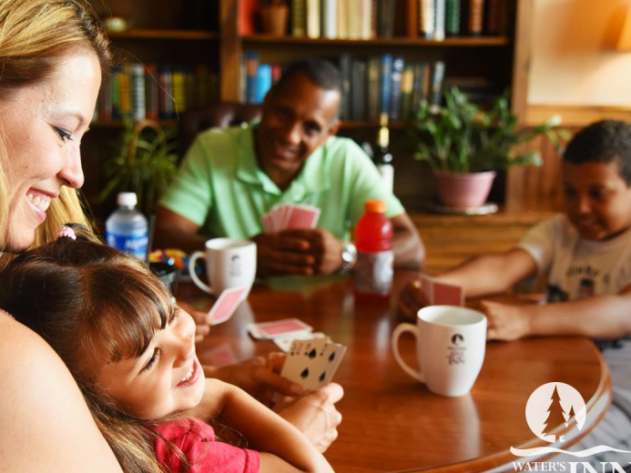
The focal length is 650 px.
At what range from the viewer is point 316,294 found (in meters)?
1.48

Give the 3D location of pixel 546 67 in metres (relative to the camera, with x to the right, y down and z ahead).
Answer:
(1.20, -0.87, 3.41)

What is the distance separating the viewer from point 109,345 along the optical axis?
0.68m

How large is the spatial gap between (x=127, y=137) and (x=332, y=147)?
123 cm

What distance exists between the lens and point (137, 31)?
9.92 feet

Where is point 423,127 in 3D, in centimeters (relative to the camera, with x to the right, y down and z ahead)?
(52, -52, 314)

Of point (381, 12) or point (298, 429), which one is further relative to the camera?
point (381, 12)

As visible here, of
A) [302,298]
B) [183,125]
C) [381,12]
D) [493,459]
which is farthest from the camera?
[381,12]

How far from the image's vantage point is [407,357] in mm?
1118

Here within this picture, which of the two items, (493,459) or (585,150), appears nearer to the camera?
(493,459)

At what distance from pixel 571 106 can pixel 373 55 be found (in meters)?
1.06

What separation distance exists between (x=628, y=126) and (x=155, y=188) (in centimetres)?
197

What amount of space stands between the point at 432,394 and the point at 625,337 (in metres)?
0.68

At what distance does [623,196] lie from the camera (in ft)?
5.35

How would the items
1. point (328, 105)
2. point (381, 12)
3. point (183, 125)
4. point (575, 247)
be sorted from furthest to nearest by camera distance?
point (381, 12) → point (183, 125) → point (328, 105) → point (575, 247)

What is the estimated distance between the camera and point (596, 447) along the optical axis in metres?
1.26

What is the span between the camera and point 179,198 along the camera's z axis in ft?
6.67

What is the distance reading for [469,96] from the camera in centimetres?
336

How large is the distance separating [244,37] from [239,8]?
0.13m

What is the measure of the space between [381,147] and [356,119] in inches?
8.7

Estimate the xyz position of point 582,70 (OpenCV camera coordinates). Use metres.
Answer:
(1.38, -0.86, 3.41)

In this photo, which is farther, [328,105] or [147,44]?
[147,44]

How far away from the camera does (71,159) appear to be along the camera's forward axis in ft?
2.74
